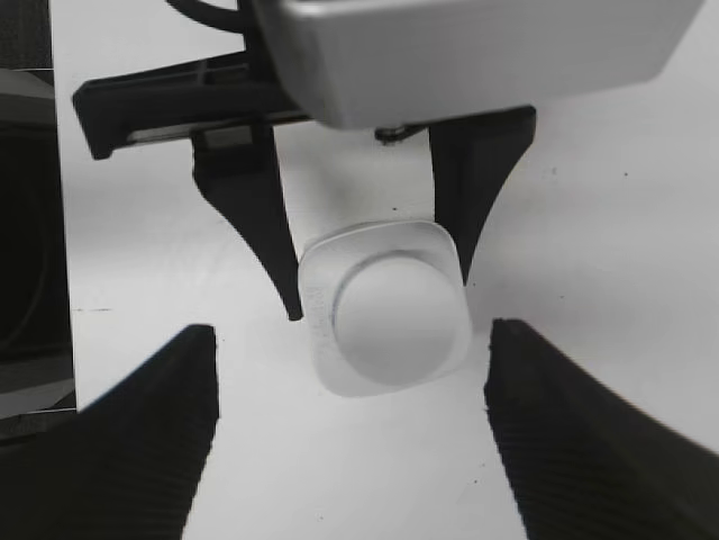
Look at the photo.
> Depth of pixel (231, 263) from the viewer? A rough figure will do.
Around 29 cm.
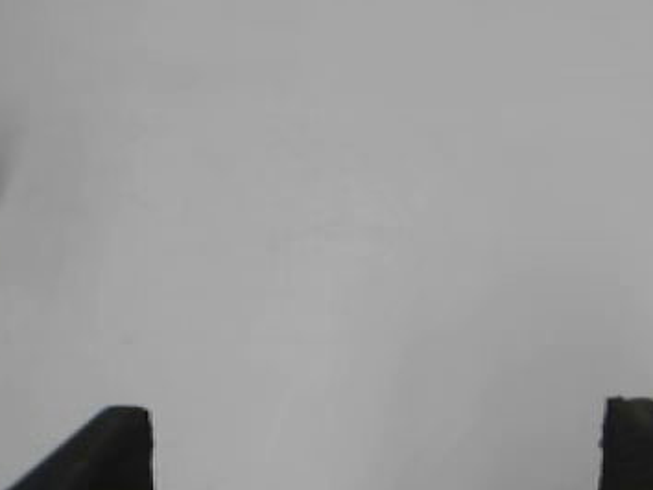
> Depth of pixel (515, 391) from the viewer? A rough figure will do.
Around 39 cm.
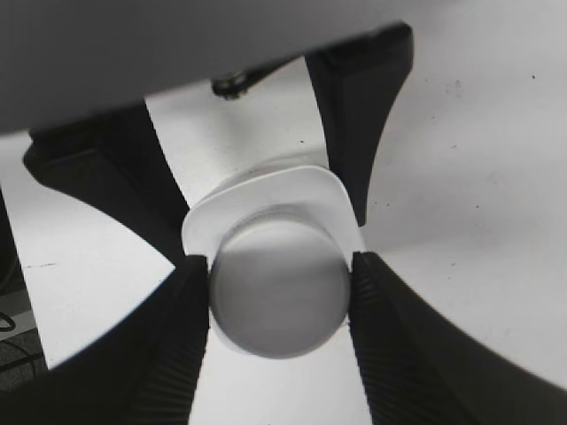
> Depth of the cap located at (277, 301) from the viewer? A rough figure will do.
Around 12 cm.
